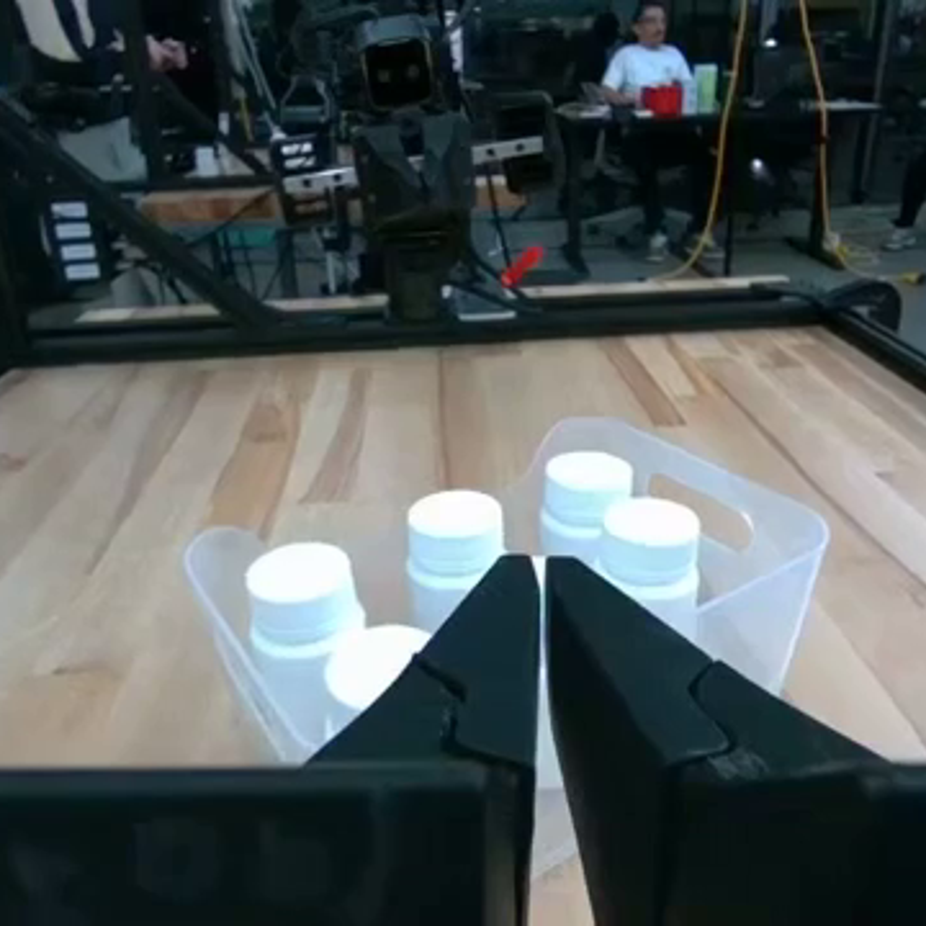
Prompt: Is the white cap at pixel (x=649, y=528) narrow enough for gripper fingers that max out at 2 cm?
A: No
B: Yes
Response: A: No

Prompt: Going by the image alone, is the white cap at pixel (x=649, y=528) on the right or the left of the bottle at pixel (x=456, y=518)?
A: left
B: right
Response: B: right

